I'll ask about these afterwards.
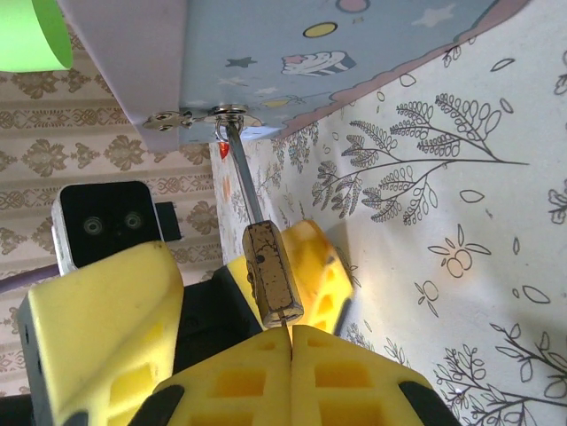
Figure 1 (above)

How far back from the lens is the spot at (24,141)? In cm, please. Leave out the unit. 61.4
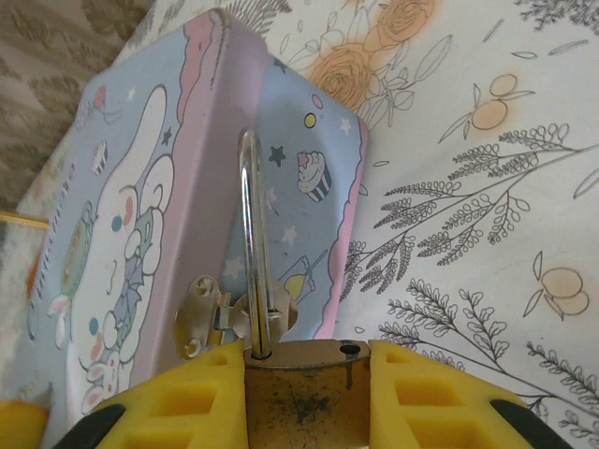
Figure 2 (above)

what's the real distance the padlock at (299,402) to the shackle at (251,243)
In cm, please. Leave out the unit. 3.5
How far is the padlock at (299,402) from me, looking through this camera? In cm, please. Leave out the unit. 7.6
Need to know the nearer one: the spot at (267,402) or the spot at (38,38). spot at (267,402)
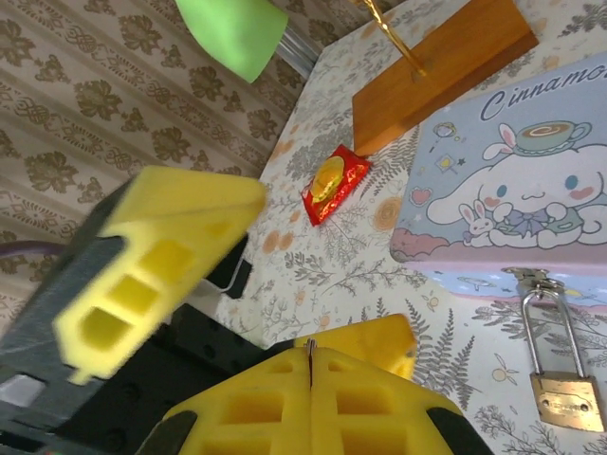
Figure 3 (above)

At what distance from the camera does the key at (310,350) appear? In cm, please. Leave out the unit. 8.7
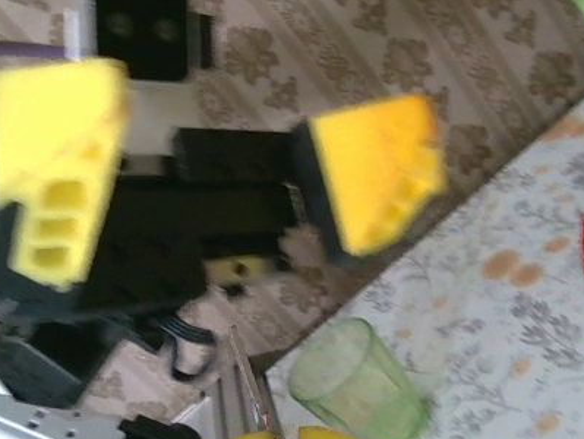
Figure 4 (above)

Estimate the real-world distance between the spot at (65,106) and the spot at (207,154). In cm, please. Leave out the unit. 9.6
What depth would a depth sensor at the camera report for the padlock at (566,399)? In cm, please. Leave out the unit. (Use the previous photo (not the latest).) 19.1
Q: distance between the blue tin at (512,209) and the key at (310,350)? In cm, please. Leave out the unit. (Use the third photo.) 16.5
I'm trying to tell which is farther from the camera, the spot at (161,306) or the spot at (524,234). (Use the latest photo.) spot at (524,234)
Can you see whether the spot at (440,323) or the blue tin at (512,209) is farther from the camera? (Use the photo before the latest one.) spot at (440,323)
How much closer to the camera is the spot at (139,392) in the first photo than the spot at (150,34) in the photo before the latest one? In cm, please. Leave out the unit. 56.9
